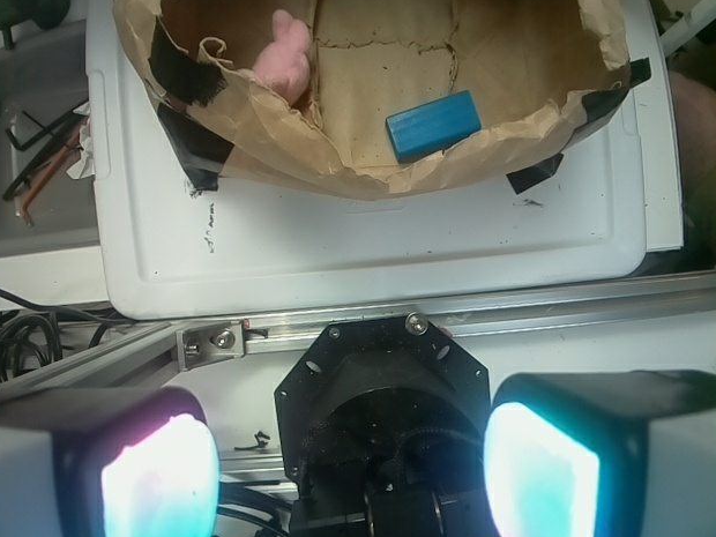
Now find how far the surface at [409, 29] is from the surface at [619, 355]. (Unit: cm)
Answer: 28.2 cm
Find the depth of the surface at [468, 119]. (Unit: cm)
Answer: 24.3 cm
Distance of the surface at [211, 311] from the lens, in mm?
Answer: 266 mm
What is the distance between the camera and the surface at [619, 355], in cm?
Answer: 28.5 cm
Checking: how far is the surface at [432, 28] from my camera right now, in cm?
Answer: 25.6 cm
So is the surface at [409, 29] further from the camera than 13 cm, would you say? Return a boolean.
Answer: true
